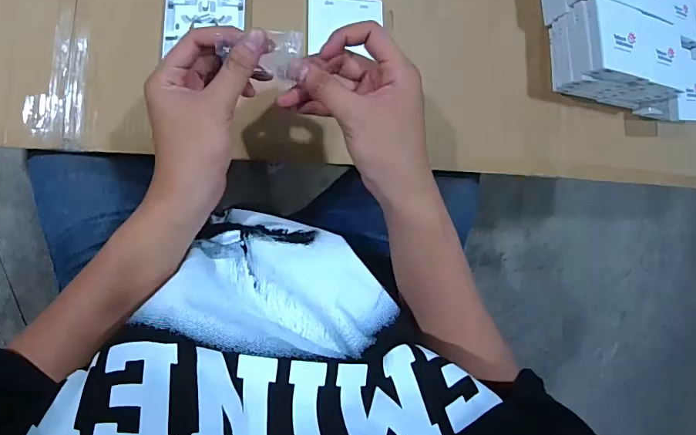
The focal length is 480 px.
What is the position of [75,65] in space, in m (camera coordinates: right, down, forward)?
(-0.291, -0.165, 0.431)

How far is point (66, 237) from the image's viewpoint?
0.438 m

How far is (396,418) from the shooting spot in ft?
1.007

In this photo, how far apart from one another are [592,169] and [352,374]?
474 mm

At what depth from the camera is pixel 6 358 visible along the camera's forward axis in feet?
0.966

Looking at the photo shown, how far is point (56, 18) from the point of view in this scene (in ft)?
1.372

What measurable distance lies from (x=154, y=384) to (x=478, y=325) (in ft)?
0.873

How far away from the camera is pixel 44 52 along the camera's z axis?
1.384 ft

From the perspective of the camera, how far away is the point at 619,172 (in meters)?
0.623

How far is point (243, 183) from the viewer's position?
1185mm

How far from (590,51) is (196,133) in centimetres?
44.1

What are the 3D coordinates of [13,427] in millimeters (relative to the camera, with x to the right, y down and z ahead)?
(-201, 143, 224)

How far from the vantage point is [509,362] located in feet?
1.370

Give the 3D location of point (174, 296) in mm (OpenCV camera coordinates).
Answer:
(-118, 57, 310)

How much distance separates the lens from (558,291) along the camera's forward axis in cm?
141.1

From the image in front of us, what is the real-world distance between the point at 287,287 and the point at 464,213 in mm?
329

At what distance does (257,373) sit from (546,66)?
51.3cm
